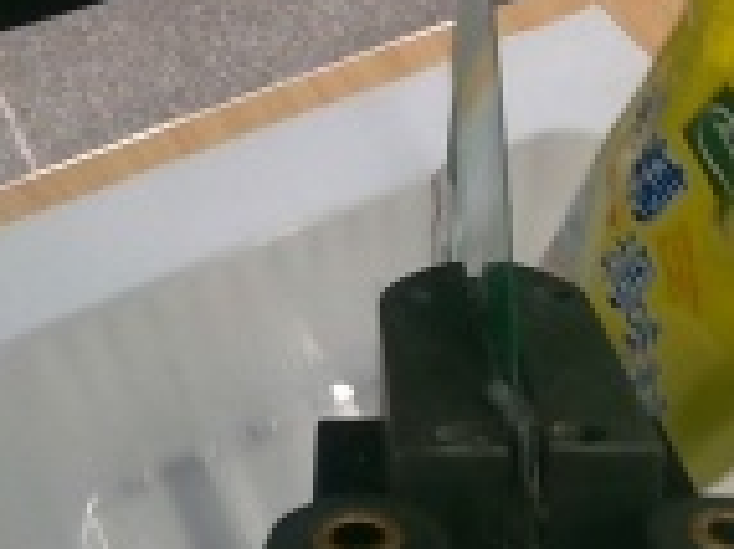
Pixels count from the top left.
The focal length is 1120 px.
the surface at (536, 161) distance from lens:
39.4 cm.
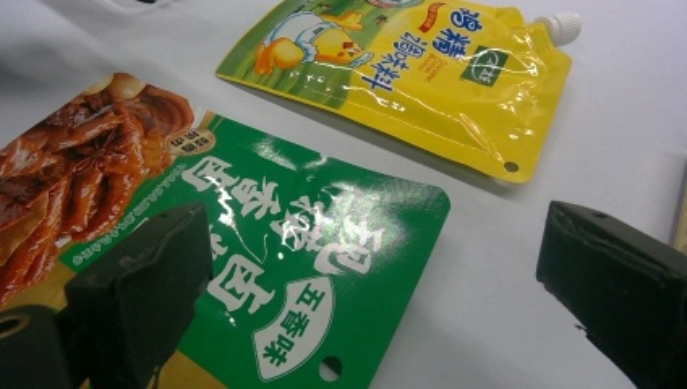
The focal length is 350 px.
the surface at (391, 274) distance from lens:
13.5 cm.
